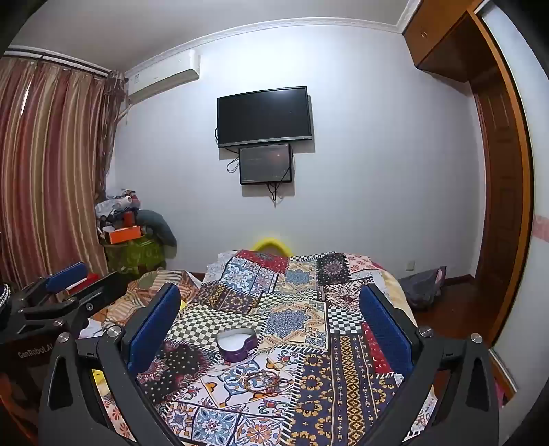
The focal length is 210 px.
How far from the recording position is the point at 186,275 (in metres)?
1.172

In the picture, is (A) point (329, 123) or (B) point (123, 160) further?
(B) point (123, 160)

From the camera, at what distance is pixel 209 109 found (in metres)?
1.555

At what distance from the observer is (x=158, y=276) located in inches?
47.46

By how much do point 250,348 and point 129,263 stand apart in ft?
4.928

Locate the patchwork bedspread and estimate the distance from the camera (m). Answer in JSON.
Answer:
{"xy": [343, 377], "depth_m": 0.300}

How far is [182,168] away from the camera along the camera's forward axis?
1.699 metres

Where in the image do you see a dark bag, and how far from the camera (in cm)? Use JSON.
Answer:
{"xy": [425, 281], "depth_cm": 121.1}

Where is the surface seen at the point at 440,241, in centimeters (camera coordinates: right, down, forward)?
(150.2, 12.1, 139.2)

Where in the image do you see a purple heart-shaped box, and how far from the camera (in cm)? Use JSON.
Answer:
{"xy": [237, 343], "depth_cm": 43.3}

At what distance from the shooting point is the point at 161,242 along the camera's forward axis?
179.2 cm

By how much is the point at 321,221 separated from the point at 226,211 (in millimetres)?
753

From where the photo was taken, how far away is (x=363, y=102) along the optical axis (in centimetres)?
132.0

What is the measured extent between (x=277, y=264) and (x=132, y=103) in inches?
89.09

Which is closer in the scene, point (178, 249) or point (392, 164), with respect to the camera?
point (392, 164)

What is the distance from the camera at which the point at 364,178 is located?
1.444 meters

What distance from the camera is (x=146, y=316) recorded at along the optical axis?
77 millimetres

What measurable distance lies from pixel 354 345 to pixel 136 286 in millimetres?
1246

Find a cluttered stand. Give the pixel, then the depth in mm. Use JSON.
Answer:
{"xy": [134, 240], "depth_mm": 1477}

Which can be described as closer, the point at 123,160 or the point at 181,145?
the point at 181,145

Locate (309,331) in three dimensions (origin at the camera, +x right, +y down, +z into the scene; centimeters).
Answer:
(10.0, 24.8, 45.3)
